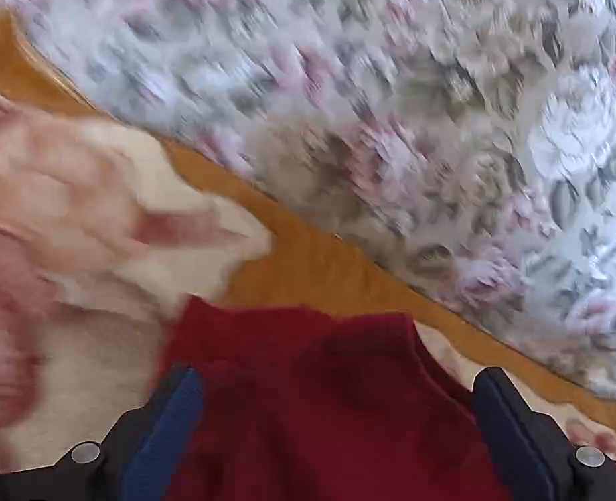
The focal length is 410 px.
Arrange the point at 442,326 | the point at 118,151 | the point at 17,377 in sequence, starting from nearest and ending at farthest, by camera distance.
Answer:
1. the point at 17,377
2. the point at 118,151
3. the point at 442,326

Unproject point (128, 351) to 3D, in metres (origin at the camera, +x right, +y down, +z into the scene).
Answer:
(-0.099, 0.054, 0.206)

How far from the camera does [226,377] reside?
0.200 m

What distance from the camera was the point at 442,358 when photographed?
338 millimetres

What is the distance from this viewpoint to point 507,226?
375 millimetres

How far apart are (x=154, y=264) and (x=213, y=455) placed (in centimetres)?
13.5

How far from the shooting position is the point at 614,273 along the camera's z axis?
0.385m

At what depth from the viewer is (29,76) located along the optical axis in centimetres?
33.4

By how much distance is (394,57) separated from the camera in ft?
1.127

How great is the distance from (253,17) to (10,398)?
0.349m

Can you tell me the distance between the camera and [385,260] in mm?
398

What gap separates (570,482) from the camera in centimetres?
6.1

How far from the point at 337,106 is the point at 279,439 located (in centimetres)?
28.1

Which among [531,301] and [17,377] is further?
[531,301]

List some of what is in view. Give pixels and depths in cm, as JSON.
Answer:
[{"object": "grey floral bedcover", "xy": [409, 65], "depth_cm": 34.5}]

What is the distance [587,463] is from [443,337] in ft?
1.039

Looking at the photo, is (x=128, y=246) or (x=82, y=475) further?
(x=128, y=246)

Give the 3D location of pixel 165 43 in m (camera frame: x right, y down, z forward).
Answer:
(-0.137, -0.196, 0.340)
